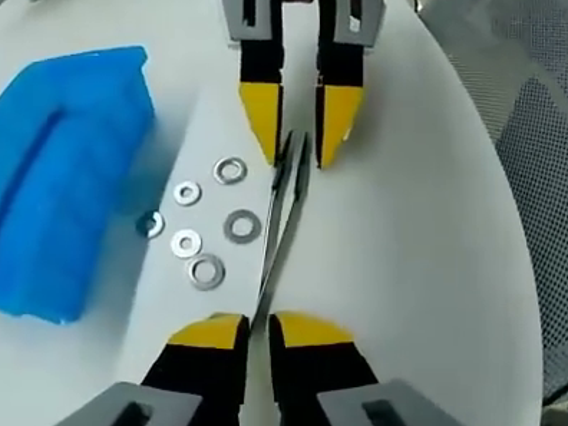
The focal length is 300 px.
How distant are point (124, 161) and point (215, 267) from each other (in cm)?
8.6

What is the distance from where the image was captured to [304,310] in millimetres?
135

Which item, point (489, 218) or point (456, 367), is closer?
point (456, 367)

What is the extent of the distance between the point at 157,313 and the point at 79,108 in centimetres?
17.3

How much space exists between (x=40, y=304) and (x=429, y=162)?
0.743ft

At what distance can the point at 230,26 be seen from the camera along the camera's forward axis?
128mm

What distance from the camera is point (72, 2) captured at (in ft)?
1.139

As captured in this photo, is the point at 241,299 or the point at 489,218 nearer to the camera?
the point at 241,299

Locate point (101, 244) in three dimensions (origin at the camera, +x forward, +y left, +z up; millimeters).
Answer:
(144, 99, -20)

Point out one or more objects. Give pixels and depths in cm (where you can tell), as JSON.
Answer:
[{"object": "tweezers", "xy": [276, 235], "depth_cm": 15.4}, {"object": "white table", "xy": [423, 235], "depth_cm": 15.5}, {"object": "mesh chair", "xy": [567, 162]}, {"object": "blue container", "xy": [38, 192], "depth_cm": 15.5}]

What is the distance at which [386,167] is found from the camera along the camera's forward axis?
0.177 meters

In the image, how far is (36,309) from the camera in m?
0.091

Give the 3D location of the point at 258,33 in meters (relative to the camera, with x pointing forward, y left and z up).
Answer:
(0.129, 0.011, 0.087)

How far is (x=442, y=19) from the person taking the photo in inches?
11.09

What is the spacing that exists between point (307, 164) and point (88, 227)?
0.127 m

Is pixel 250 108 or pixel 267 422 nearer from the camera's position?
pixel 267 422

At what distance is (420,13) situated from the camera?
0.991ft

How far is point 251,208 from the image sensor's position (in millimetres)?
161
